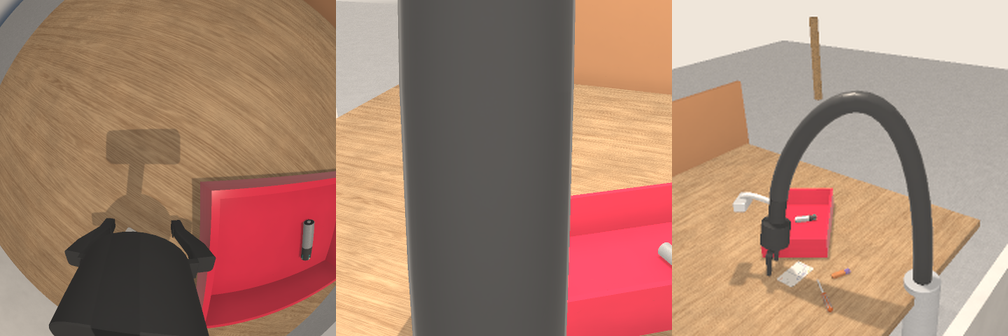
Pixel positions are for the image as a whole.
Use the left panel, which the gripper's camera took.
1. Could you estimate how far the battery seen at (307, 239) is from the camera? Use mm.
About 152 mm.
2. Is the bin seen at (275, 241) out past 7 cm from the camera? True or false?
True.
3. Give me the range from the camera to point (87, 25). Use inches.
About 7 in.
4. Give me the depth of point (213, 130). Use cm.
About 17 cm.
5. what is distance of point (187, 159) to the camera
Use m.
About 0.18 m.
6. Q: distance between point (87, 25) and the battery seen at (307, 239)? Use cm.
About 50 cm.
